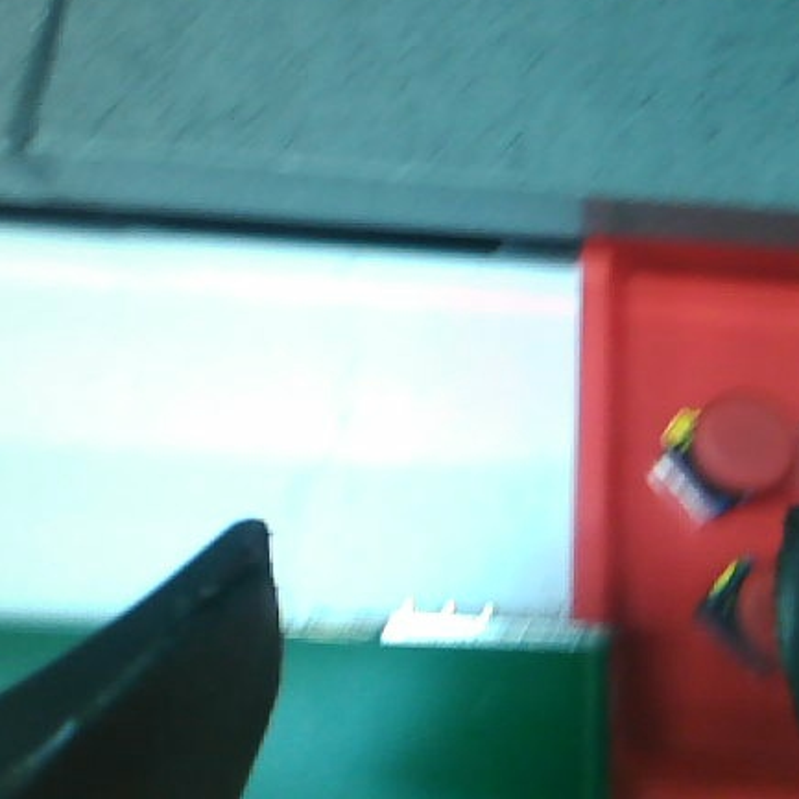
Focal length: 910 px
Query: How far left or right should I steer the arm to line up with the belt at [401, 724]?
Result: 0.044 m left.
Query: How far does the hand have to reach forward to get level with the belt at [401, 724]?
Result: ~0.140 m.
Query: up or down, tool frame, gripper line to the belt at [401, 724], how far
Result: 0.156 m down.
